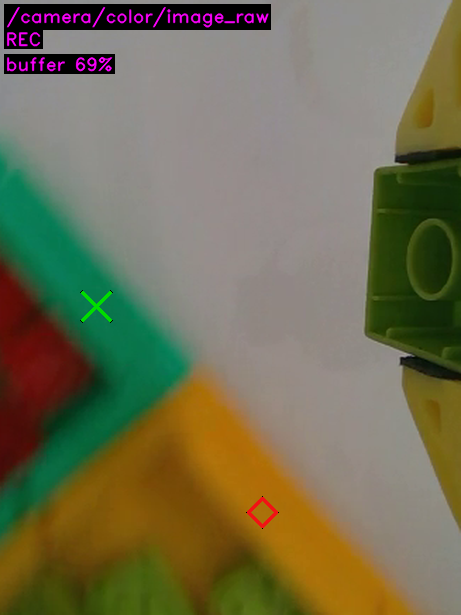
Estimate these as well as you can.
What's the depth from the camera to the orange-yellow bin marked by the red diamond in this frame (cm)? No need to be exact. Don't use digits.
nineteen centimetres
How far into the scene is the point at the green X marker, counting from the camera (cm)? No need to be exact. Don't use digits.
twenty centimetres
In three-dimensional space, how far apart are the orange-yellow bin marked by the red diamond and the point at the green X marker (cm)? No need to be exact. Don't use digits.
nine centimetres
